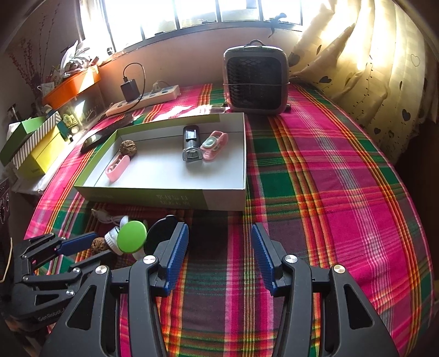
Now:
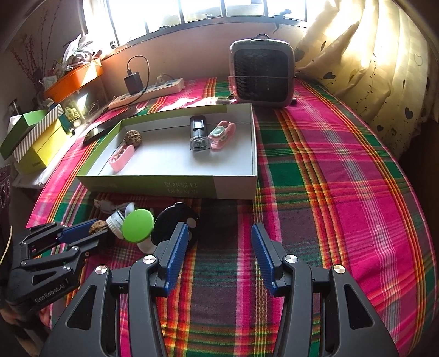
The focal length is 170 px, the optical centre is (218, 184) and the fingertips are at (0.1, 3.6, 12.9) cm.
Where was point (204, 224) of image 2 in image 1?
[195, 235]
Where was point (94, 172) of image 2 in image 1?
[91, 182]
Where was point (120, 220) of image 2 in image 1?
[116, 235]
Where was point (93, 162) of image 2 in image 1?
[90, 171]
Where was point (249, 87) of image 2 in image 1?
[243, 95]
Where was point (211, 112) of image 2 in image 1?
[204, 121]
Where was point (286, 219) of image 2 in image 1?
[276, 229]
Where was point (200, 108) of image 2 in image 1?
[193, 118]
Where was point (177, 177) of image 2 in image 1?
[168, 190]
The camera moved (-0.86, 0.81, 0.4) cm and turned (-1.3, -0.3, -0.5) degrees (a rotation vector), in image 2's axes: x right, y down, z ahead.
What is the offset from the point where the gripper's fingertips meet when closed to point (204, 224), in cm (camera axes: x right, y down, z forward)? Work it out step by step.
Same point in image 1: (195, 235)
Lens distortion: small
Without the rotation = (195, 235) rotated by (1.3, 0.3, 0.5) degrees = (196, 231)
Disparity in x = 196 - 204 = -8 px, too small to triangulate
Depth: about 15.6 cm
Right of the camera = (x - centre x) * depth / focal length = (204 - 218) * 15.6 / 170 = -1.3 cm
Down from the camera = (y - centre y) * depth / focal length = (224 - 184) * 15.6 / 170 = 3.7 cm
Offset = (right, down, depth) - fingertips = (-1.3, 3.7, 15.6) - (0.1, 3.6, 12.9) = (-1.4, 0.1, 2.7) cm
Between the fingers? no
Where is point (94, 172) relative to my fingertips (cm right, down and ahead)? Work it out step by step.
Same point in image 1: (91, 182)
Lens distortion: too large to triangulate
Depth: about 21.4 cm
Right of the camera: about -19.4 cm
Down from the camera: about -1.9 cm
Offset = (right, down, depth) - fingertips = (-19.4, -1.9, 21.4) - (0.1, 3.6, 12.9) = (-19.5, -5.5, 8.5) cm
Between the fingers? no
